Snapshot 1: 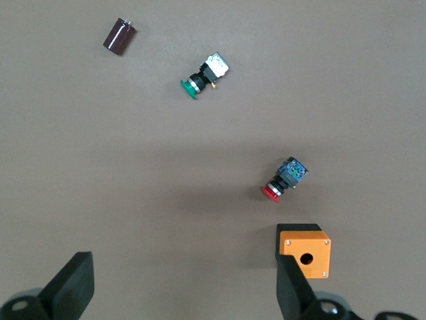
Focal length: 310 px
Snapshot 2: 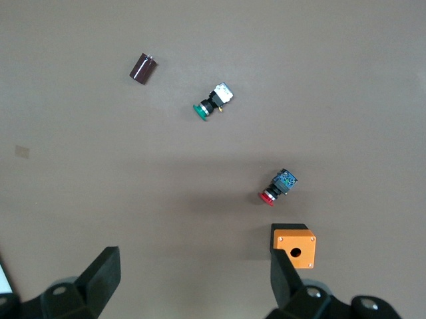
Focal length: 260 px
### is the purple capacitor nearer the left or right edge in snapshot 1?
left

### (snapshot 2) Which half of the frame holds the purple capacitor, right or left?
left

